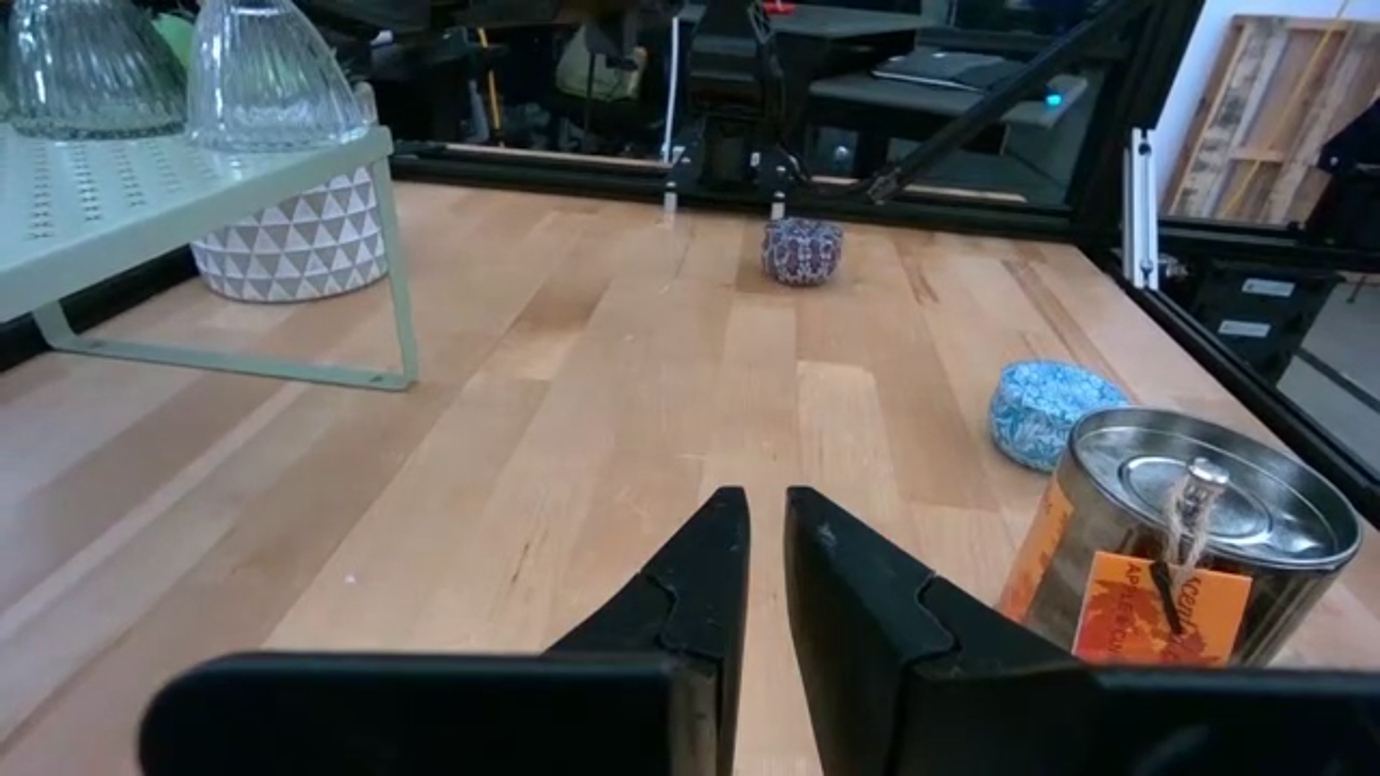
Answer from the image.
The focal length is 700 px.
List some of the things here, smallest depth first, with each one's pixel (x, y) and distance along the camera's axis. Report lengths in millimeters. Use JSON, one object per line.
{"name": "metal tin can", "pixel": [1275, 522], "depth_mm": 206}
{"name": "light green metal rack", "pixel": [72, 214], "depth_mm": 207}
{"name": "clear ribbed glass", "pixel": [261, 76], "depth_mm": 279}
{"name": "clear ribbed glass", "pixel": [80, 70], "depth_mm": 285}
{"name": "blue round container", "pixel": [1036, 406], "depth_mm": 354}
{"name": "white geometric pot", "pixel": [326, 240], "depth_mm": 467}
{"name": "purple patterned ball", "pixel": [796, 251], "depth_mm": 526}
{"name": "black storage box", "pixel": [1262, 313], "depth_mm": 705}
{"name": "laptop", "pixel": [971, 72], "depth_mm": 1278}
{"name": "wooden pallet", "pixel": [1279, 89], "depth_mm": 3191}

